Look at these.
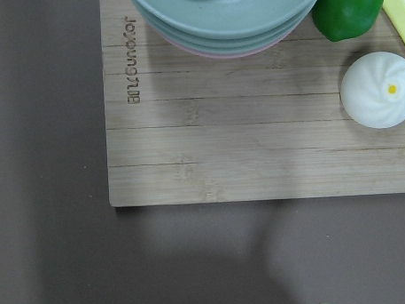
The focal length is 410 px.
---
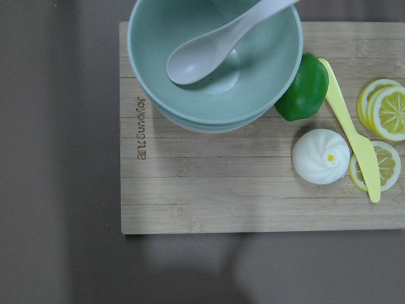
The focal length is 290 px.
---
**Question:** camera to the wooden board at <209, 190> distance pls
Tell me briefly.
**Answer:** Somewhere near 32.8 cm.

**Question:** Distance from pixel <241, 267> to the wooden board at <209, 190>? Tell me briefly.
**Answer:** Around 10.3 cm, point to point.

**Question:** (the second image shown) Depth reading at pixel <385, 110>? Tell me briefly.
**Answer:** Approximately 32.0 cm.

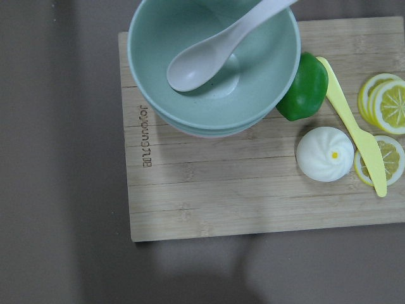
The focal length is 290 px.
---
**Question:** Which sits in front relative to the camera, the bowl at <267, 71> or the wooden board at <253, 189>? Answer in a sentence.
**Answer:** The bowl is closest.

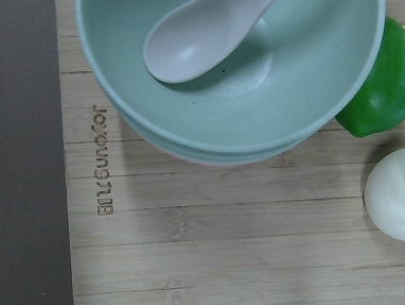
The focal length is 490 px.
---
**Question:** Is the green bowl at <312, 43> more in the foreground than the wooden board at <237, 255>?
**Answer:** yes

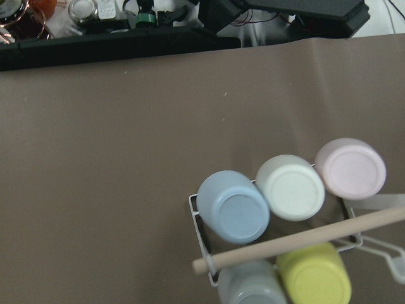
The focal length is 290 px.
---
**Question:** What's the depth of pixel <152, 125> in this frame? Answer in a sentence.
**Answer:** It's 46.1 cm away.

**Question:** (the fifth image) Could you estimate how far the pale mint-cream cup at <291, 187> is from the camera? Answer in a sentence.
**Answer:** That's 29.0 cm.

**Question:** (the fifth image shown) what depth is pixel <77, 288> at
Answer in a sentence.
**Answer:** It's 41.7 cm away.

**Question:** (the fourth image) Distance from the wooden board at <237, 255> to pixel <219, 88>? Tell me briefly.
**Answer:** Just about 11.4 cm.

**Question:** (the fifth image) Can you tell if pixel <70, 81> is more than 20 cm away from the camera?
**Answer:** yes

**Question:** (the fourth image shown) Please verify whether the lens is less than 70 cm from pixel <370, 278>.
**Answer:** yes

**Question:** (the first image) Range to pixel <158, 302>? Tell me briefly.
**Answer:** 36.5 cm.

